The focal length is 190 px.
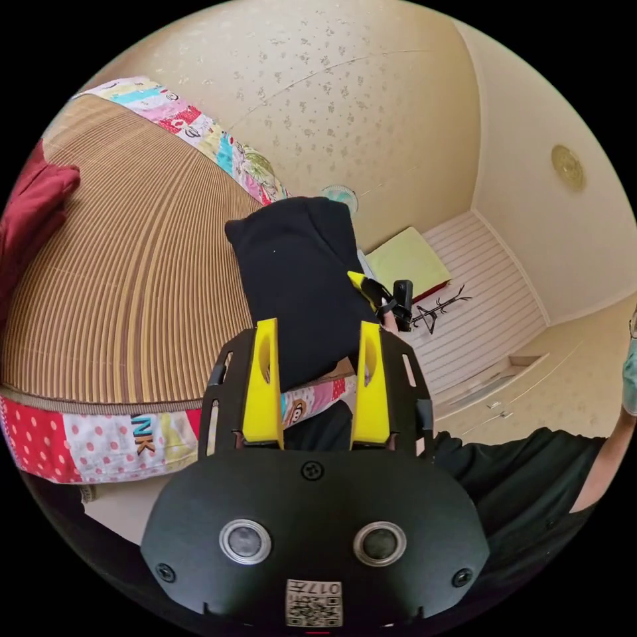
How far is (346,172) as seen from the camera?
1.508 meters

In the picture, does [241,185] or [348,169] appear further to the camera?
[348,169]

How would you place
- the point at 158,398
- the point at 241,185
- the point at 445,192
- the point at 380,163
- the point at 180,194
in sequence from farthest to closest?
the point at 445,192 > the point at 380,163 > the point at 241,185 > the point at 180,194 > the point at 158,398

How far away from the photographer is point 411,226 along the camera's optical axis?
2533mm

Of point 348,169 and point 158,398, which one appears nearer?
point 158,398

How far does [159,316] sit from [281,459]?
10.28 inches

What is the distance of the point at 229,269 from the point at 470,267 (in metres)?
3.353

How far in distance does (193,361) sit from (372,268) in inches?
110.44

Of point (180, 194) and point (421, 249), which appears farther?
point (421, 249)

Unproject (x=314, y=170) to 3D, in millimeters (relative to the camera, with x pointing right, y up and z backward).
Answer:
(-58, 1442, -1407)

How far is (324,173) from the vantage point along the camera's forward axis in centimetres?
146.1

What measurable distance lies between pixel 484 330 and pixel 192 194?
3.362 meters

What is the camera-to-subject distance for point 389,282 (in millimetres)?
2556

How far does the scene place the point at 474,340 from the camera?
2.233 meters

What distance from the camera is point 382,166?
4.894ft

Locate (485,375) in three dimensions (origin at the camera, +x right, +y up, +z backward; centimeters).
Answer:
(241.9, -73.4, -205.5)

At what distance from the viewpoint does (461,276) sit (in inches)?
94.66

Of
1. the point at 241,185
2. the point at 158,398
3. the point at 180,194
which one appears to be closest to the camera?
the point at 158,398

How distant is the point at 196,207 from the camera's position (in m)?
0.357

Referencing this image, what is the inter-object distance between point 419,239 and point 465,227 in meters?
1.116

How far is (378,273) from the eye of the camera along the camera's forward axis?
265.4 centimetres

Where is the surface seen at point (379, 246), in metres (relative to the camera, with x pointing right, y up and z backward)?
(0.967, 1.274, -2.809)

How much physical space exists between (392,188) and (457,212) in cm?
169.9
